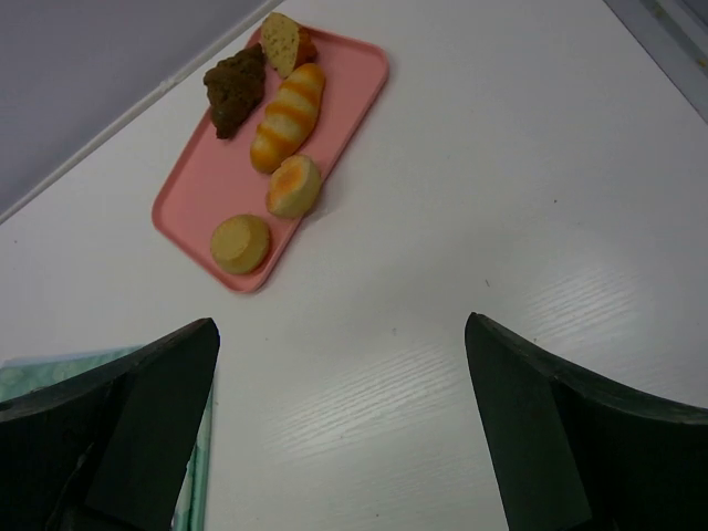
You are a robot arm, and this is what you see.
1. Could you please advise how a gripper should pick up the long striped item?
Grip it gently across its narrow middle so that it isn't squashed and its neighbours aren't knocked.
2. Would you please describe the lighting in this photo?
Rather dim and soft
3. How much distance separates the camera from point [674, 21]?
14.1 inches.
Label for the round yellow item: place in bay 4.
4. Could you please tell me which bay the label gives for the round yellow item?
The label says that it should go in bay 4.
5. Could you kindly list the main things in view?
Pink tray, five bread-like items, white tabletop, green patterned item, dark gripper fingers
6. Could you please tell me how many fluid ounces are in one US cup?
8 US fluid ounces
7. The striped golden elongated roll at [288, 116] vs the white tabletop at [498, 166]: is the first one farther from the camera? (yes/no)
Yes.
